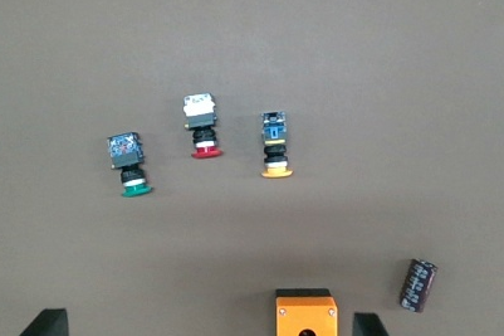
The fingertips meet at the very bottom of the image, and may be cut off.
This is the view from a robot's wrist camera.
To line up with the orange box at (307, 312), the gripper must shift right.
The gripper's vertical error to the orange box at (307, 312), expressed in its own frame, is 7 in down.
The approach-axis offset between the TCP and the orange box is 16 in.
